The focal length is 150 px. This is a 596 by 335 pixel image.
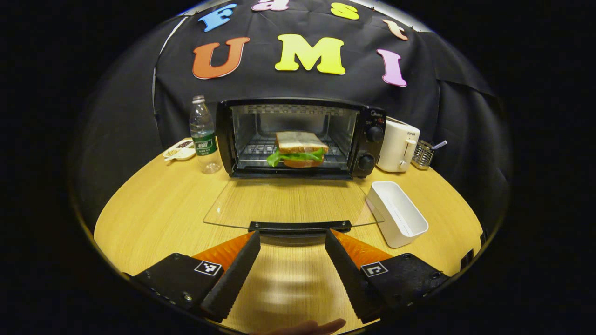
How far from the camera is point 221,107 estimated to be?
21.4cm

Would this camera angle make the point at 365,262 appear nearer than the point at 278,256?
Yes

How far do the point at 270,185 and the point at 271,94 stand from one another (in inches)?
19.46

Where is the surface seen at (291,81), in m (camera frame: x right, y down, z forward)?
(-0.019, -0.448, 0.547)

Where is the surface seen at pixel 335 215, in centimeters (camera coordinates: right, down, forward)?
(6.7, 8.6, 23.5)

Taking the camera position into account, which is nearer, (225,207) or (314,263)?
(314,263)

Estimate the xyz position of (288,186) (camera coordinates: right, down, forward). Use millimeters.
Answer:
(-16, 38, 302)

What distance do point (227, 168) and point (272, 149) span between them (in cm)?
12.0

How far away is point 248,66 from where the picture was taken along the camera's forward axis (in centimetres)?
49.1

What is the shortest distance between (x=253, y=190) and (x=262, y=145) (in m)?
0.14

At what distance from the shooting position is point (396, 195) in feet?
0.78

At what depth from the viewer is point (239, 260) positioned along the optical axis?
0.08m

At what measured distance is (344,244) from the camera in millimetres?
109

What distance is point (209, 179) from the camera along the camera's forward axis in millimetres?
315

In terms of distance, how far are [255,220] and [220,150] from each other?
6.57 inches

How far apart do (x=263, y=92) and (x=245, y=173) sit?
479 millimetres

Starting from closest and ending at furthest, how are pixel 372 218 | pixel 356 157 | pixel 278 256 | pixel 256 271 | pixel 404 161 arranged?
1. pixel 256 271
2. pixel 278 256
3. pixel 372 218
4. pixel 356 157
5. pixel 404 161

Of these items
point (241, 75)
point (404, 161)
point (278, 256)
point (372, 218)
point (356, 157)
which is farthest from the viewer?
point (241, 75)

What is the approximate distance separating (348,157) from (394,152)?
0.486 ft

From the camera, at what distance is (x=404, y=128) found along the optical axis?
0.28 meters

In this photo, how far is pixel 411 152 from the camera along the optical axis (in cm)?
31.0

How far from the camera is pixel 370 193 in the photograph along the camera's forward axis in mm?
250
